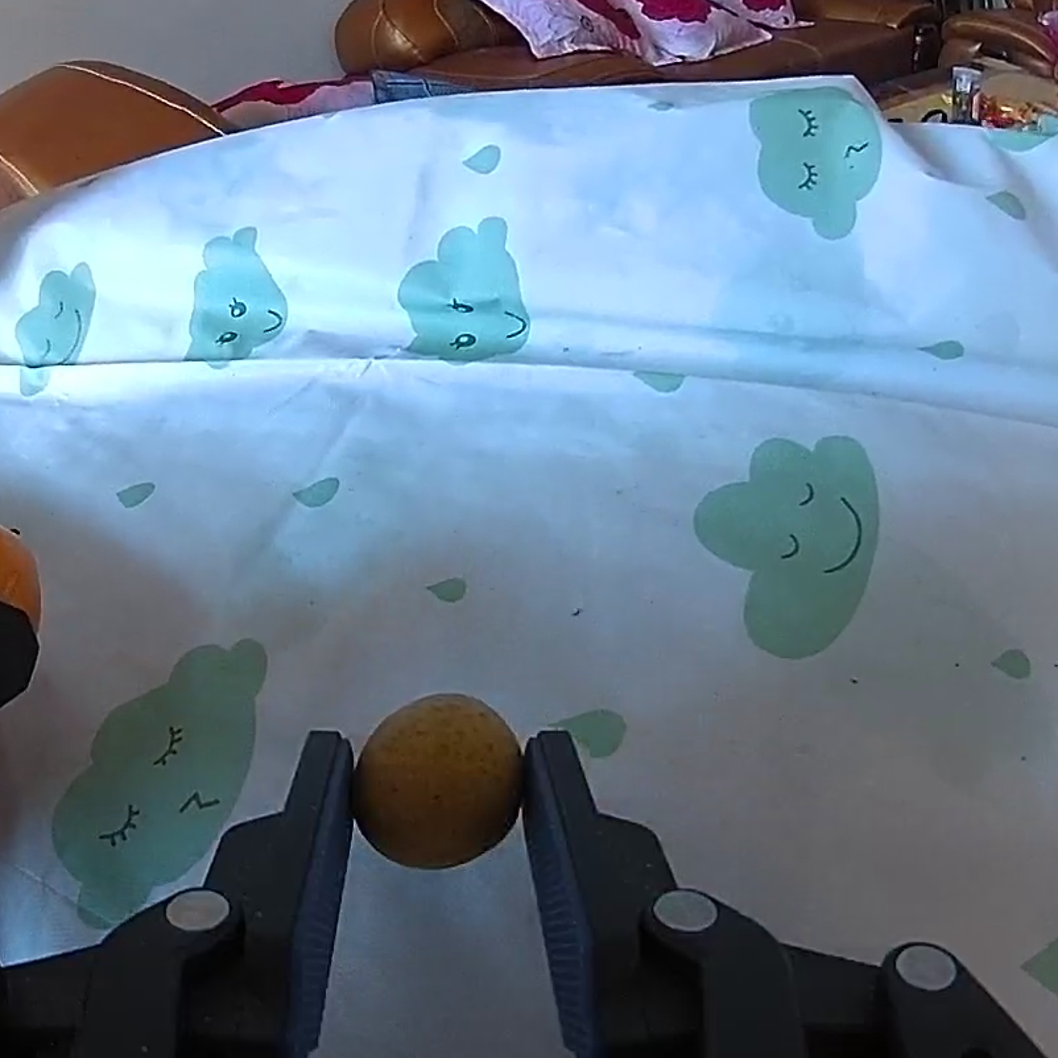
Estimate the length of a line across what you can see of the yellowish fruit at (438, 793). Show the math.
Actual size ≈ 2.6 cm
Opposite edges: (438, 694), (438, 868)
Size in pixels = 868 - 694 = 174 px
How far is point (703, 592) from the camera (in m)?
0.167
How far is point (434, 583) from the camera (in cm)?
18.5
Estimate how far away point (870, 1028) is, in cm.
6.0
